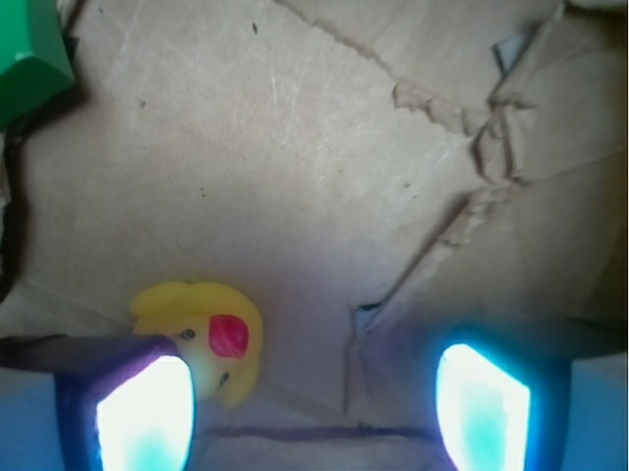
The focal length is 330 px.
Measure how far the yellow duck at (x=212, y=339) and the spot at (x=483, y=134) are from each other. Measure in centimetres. About 8.5 cm
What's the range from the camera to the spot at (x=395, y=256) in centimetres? About 8.7 cm
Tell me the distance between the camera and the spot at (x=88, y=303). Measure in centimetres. About 8.4 cm
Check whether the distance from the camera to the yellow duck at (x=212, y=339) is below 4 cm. No
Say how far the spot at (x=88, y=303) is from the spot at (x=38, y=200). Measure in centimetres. About 3.0 cm
